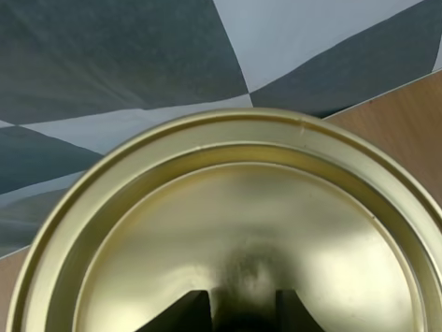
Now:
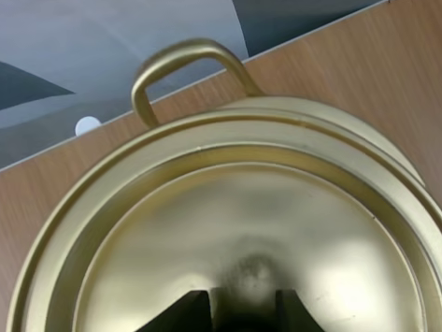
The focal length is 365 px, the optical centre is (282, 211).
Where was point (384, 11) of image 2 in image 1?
[367, 108]
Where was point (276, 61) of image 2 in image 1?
hidden
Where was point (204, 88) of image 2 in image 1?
hidden
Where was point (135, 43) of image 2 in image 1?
hidden
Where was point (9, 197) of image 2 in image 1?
hidden
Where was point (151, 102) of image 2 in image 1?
hidden
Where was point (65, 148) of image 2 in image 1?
hidden
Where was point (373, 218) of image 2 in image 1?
moved
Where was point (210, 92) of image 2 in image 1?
hidden
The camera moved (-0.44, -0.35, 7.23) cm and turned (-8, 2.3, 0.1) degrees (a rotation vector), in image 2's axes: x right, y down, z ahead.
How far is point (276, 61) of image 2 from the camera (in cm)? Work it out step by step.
Same point in image 1: hidden, so can't triangulate
Depth ≈ 24.6 cm
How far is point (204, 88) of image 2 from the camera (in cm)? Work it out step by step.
Same point in image 1: hidden, so can't triangulate
Depth ≈ 24.4 cm
